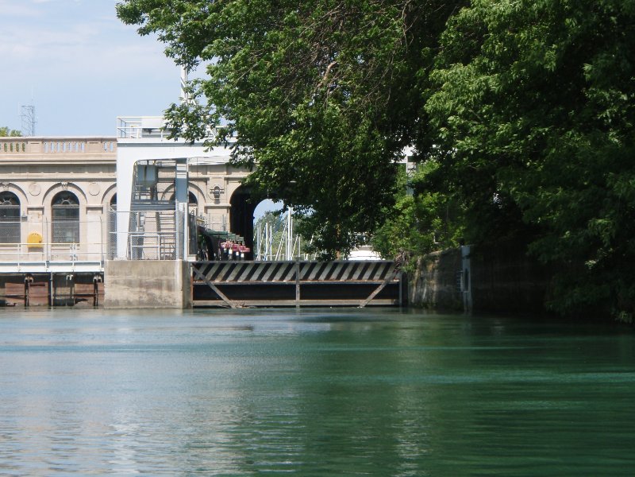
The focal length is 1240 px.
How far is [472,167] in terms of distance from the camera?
2731 cm

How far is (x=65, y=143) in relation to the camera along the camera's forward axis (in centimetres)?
7156

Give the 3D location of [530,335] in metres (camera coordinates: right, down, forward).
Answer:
(3.63, 1.66, 21.08)

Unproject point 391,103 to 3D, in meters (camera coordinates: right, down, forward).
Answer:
(1.58, -2.87, 26.34)

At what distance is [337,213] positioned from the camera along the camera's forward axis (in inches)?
1195

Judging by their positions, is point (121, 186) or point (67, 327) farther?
point (121, 186)

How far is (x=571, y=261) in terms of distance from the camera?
27562mm

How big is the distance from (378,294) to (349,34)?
28811 millimetres

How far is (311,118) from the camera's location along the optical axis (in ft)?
81.1

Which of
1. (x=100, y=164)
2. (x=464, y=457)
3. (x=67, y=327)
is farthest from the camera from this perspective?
(x=100, y=164)

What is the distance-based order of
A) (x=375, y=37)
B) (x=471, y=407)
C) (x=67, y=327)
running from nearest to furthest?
1. (x=471, y=407)
2. (x=375, y=37)
3. (x=67, y=327)

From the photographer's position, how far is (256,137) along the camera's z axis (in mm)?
27109

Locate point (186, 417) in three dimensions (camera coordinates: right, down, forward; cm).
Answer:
(-100, 137, 945)

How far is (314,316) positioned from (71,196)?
38.9 m

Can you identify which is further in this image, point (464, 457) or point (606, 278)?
point (606, 278)

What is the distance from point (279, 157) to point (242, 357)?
10308 mm

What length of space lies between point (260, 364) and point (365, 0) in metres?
10.9

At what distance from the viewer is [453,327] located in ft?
83.9

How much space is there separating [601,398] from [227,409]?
3.14 meters

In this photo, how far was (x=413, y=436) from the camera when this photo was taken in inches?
321

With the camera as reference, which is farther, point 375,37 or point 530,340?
point 375,37

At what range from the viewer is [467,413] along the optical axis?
9.50 meters

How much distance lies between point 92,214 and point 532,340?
5498 centimetres
